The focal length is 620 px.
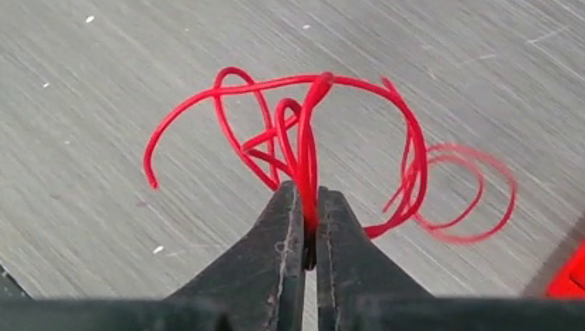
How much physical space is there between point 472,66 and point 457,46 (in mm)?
17

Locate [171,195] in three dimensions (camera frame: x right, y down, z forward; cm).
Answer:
(-8.9, 2.1, 46.0)

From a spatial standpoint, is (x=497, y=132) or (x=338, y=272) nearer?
(x=338, y=272)

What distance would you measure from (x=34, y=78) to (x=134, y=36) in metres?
0.090

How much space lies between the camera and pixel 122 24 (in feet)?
1.558

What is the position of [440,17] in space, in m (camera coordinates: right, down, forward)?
(0.104, -0.103, 0.418)

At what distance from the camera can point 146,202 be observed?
1.522 feet

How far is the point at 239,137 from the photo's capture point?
0.450m

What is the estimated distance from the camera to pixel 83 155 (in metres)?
0.478

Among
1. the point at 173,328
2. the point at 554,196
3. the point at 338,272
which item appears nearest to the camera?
the point at 173,328

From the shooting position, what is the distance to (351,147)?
0.429 metres

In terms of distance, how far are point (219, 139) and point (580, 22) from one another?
0.263 meters

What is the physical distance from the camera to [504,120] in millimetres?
406

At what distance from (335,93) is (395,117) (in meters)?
0.046

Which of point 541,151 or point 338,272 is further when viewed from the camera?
point 541,151

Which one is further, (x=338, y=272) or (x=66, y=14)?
(x=66, y=14)

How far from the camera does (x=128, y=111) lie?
1.545 feet

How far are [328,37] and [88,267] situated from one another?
24.8 cm

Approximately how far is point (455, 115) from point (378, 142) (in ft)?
0.182

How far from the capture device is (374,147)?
426mm

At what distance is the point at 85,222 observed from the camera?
0.475m

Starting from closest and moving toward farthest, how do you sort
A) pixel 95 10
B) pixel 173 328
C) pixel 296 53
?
pixel 173 328 → pixel 296 53 → pixel 95 10

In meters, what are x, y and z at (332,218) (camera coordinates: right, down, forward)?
(0.008, 0.010, 0.119)
